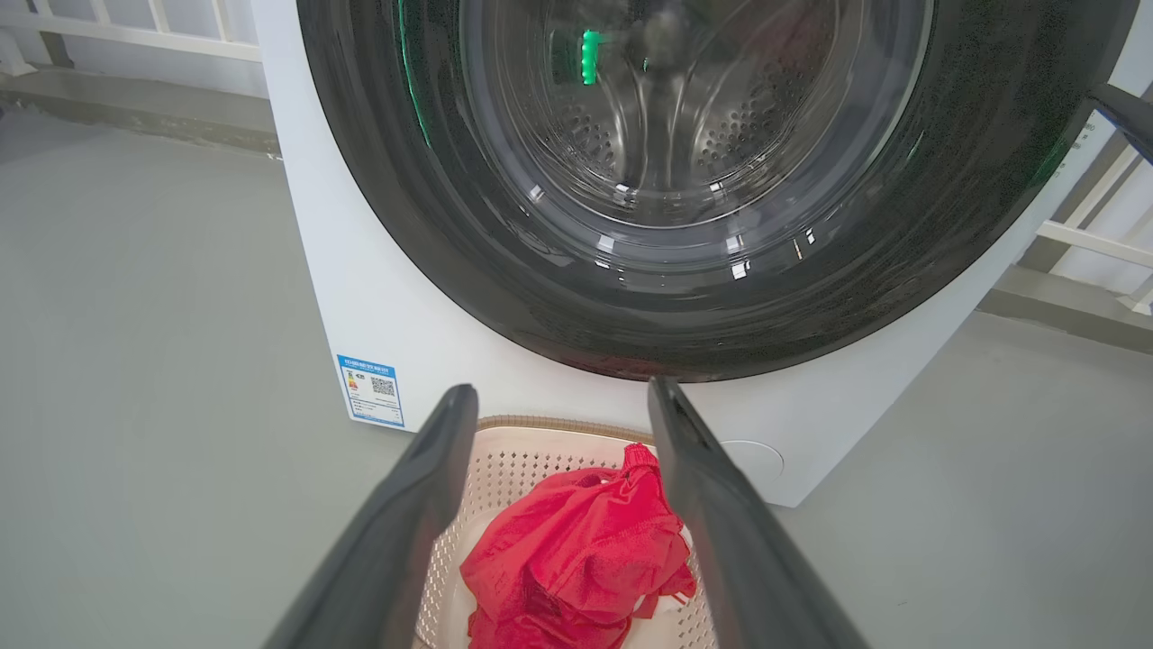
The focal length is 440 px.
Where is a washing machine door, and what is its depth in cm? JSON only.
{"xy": [504, 226], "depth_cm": 33.4}
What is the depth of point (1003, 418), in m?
0.742
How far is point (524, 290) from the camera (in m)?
0.347
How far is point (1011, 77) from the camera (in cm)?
22.3
